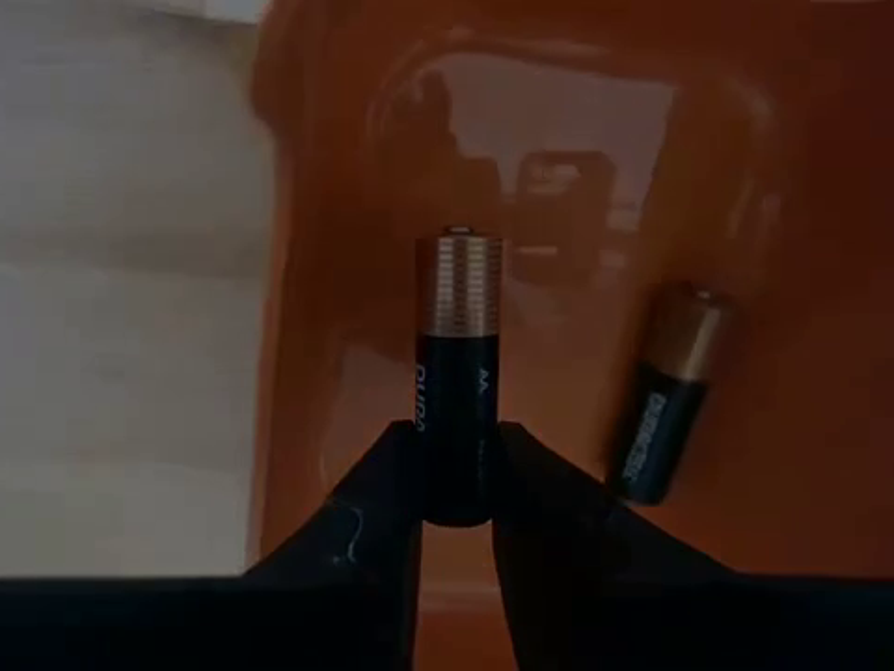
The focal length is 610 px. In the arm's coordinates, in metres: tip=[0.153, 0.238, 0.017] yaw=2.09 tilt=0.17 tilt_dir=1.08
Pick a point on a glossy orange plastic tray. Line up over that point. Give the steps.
Glossy orange plastic tray: pixel (580, 224)
Spot straight below the gripper: (456, 444)
Offset right in the picture ≈ 0.027 m
Offset up in the picture ≈ 0.032 m
Picture right, in the arm's axes = (cos(yaw), sin(yaw)) = (cos(2.09), sin(2.09)) = (-0.496, 0.868)
Picture up, in the arm's axes = (-sin(yaw), cos(yaw)) = (-0.868, -0.496)
Move = offset right · picture right + offset up · picture up = 0.027 · (-0.496, 0.868) + 0.032 · (-0.868, -0.496) = (-0.041, 0.008) m
Goal = tip + move = (0.153, 0.238) + (-0.041, 0.008) = (0.112, 0.246) m
Distance to move = √((-0.041)² + 0.008²) = 0.042 m
Lined up before the move (within 0.02 m)? 0.042 ≥ 0.02, so no
